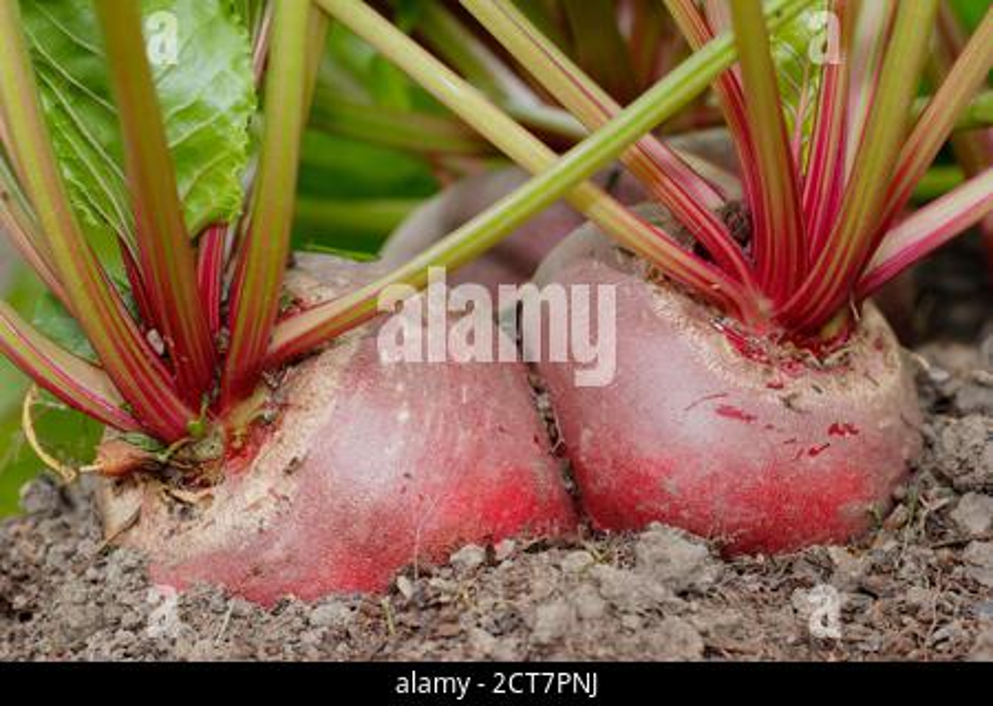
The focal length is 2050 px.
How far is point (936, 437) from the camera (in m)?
0.43
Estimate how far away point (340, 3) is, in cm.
39.5
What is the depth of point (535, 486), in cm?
41.4
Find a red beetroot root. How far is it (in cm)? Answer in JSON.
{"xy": [358, 477], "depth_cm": 40.1}
